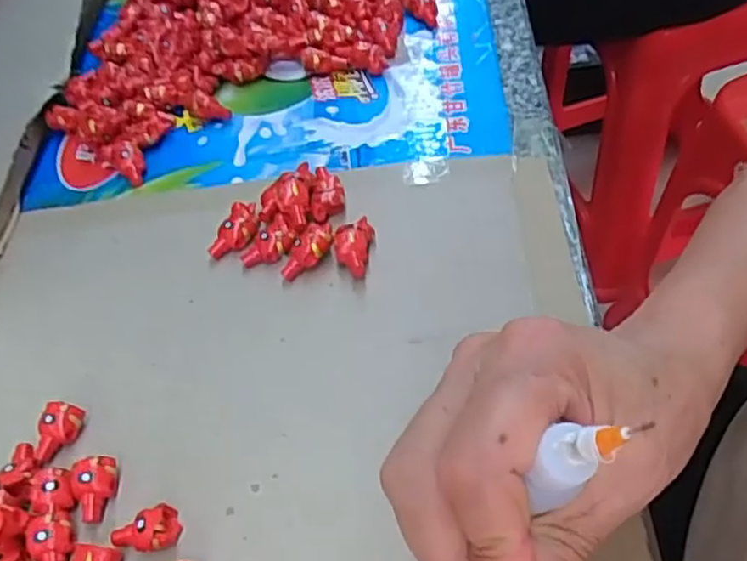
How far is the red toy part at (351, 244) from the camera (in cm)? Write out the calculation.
Edges: (364, 216), (350, 275)
Physical span: about 3.1 cm
Span in the image = sqrt((364 - 350)^2 + (275 - 216)^2) = 61 px
Focal length: about 670 px
Depth = focal length * physical span / span in the image = 670 * 3.1 / 61 = 34.0 cm
